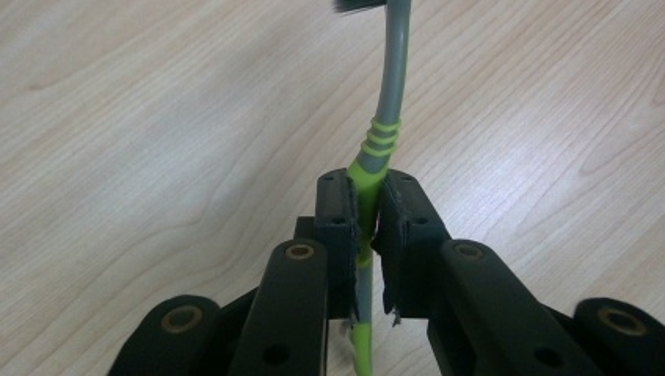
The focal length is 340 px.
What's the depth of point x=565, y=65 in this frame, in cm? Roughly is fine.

19 centimetres

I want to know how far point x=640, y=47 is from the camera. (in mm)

191 millimetres

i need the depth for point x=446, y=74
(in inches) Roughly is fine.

7 inches

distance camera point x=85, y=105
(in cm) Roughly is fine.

18 centimetres

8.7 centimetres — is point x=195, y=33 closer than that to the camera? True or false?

false

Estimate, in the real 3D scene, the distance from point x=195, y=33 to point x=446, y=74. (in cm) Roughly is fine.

14 centimetres

